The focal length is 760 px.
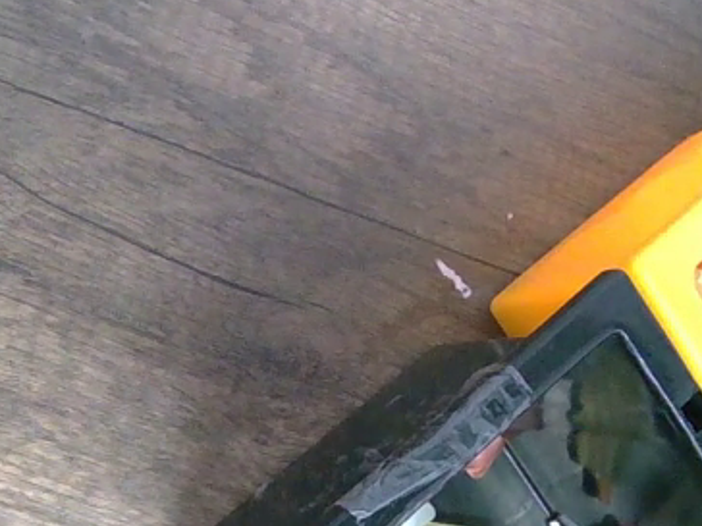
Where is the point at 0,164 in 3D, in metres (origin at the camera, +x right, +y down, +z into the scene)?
(-0.093, -0.026, 0.193)

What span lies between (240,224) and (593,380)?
10.2 cm

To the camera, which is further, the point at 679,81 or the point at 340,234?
the point at 679,81

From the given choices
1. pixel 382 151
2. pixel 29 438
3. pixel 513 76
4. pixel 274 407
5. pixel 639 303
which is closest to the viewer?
pixel 639 303

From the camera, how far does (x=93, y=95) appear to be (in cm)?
20.5

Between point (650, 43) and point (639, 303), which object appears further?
point (650, 43)

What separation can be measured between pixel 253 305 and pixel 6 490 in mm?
82

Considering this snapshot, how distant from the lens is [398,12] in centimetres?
24.5

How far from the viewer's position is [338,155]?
23.0cm

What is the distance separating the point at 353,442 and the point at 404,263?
0.063 m

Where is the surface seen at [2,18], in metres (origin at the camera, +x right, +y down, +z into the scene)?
(-0.094, -0.066, 0.199)

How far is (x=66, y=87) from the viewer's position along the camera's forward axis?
0.203 meters

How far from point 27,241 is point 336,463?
99mm

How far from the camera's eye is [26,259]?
19.2 cm

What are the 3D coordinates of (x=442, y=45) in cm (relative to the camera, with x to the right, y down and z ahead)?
(2.8, -6.9, 24.9)

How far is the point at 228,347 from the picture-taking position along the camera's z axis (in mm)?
209

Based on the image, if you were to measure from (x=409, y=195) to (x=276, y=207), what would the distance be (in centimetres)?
4.3

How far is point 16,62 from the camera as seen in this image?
0.651 feet

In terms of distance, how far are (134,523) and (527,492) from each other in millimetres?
119

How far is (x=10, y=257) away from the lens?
0.626 ft

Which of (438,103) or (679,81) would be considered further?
(679,81)

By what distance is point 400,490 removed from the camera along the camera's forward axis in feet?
0.452

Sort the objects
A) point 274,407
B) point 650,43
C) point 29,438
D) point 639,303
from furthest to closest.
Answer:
point 650,43, point 274,407, point 29,438, point 639,303
